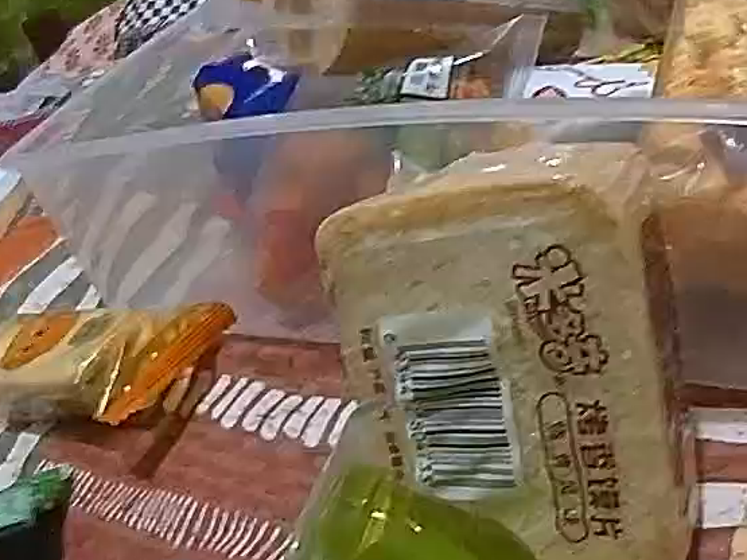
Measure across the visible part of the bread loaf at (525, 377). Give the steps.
Real size ≈ 5.1 cm
Opposite edges: (370, 401), (673, 355)
Apparent size = √((673 − 370)² + (401 − 355)²) = 306 px
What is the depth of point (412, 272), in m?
0.132
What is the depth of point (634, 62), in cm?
22.4
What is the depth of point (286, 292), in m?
0.217
